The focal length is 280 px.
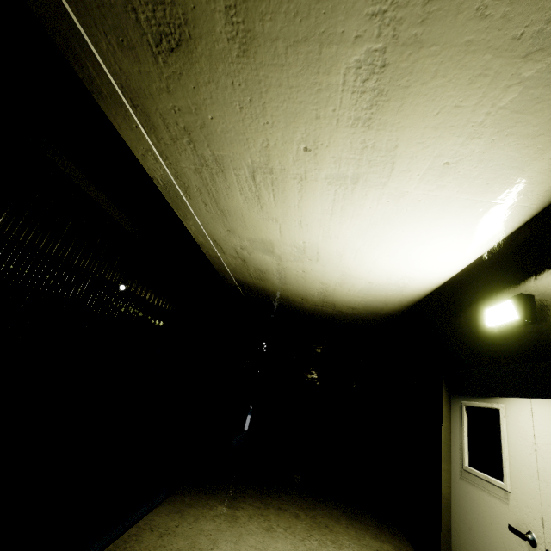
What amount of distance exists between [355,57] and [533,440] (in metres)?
3.43

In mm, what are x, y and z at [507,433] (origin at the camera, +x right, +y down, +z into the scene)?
(2360, 1607, 2803)

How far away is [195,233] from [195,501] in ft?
12.4

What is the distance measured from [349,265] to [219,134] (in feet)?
8.02

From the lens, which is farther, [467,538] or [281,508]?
[281,508]

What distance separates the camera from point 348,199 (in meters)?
2.62

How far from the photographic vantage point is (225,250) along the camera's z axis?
4.39m

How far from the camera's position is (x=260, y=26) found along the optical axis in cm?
149

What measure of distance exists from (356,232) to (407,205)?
68 centimetres

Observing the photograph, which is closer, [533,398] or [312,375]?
[533,398]

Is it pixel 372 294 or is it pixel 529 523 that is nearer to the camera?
pixel 529 523

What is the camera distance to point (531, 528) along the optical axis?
2352mm

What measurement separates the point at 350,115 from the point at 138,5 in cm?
138

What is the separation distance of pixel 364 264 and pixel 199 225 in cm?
233

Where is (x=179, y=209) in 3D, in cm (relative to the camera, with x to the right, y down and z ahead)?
(-122, -84, 350)

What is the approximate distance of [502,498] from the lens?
272 cm

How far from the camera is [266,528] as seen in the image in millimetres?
3600

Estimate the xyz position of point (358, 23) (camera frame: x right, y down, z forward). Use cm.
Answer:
(42, -127, 139)

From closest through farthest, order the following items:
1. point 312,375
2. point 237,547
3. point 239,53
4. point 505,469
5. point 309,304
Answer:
point 239,53, point 505,469, point 237,547, point 309,304, point 312,375

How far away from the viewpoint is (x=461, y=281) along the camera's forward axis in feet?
11.8

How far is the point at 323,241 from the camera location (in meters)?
3.44

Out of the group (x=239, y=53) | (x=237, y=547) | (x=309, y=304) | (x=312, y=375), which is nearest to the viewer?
(x=239, y=53)

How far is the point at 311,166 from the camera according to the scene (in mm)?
2340
